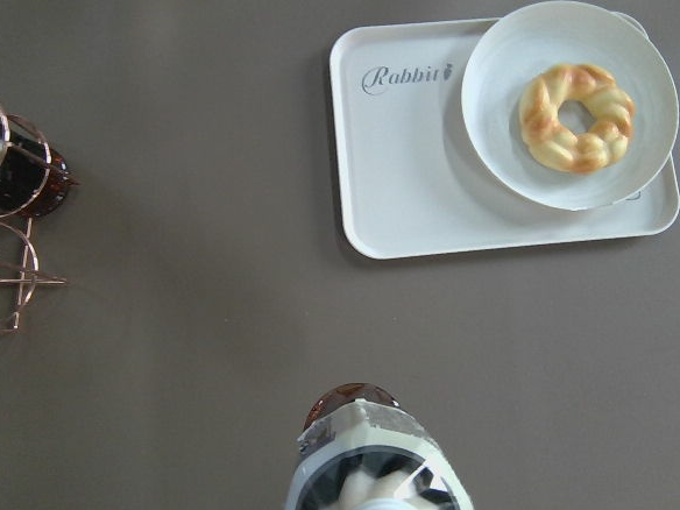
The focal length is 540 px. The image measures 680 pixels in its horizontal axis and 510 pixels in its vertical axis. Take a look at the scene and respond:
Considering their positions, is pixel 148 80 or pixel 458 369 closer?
pixel 458 369

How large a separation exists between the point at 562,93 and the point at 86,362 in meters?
0.480

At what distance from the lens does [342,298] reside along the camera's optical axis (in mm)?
482

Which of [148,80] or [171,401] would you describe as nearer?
[171,401]

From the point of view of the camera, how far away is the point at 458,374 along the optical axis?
47.5 cm

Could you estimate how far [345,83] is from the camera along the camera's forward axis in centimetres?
50.9

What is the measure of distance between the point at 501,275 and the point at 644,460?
7.95 inches

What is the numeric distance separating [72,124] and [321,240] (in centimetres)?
25.2

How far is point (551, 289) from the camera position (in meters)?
0.488

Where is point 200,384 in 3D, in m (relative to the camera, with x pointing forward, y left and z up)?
(0.467, 0.120, -0.112)

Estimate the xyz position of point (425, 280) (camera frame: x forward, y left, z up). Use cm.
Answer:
(48.6, -7.7, -2.3)

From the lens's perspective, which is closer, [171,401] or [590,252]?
[171,401]

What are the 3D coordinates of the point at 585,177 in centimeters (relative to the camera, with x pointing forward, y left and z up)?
(49.8, -22.6, 7.2)

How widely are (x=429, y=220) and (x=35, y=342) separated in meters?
0.360

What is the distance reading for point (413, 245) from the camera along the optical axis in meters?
0.488

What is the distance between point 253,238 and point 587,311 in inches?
12.14

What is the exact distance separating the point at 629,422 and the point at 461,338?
0.164 metres

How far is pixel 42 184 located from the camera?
0.435 metres

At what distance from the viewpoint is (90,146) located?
495 mm

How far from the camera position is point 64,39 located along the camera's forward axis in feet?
1.671

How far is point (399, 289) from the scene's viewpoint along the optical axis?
1.589 ft
